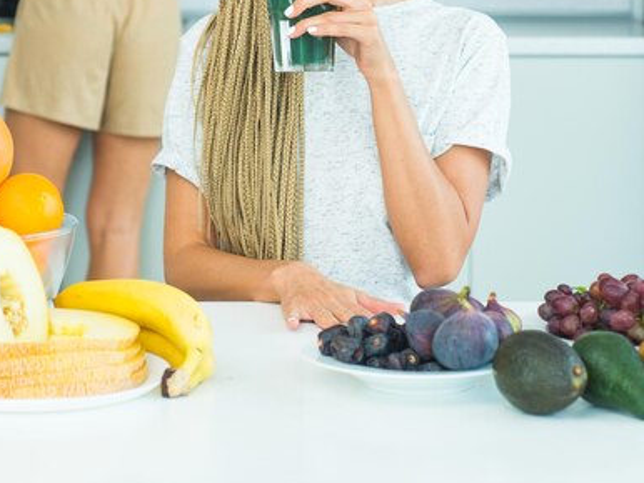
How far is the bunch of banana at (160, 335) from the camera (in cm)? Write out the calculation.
Opposite edges: (79, 282), (201, 384)
Actual size ≈ 12.8 cm
Apparent size = √((201 - 79)² + (384 - 282)²) = 159 px
Focal length ≈ 1530 px
Distance = focal length · actual size / apparent size = 1530 · 12.8 / 159 = 123.2 cm
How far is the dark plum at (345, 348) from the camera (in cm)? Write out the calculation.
Opposite edges: (330, 348), (363, 348)
Actual size ≈ 2.5 cm
Apparent size = 363 - 330 = 33 px
Distance = focal length · actual size / apparent size = 1530 · 2.5 / 33 = 115.9 cm
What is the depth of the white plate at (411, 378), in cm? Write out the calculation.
Opposite edges: (307, 354), (492, 380)
Actual size ≈ 14.2 cm
Apparent size = √((492 - 307)² + (380 - 354)²) = 187 px
Distance = focal length · actual size / apparent size = 1530 · 14.2 / 187 = 116.2 cm
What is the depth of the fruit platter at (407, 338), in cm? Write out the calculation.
Opposite edges: (317, 342), (521, 328)
Actual size ≈ 15.6 cm
Apparent size = √((521 - 317)² + (342 - 328)²) = 204 px
Distance = focal length · actual size / apparent size = 1530 · 15.6 / 204 = 117.0 cm
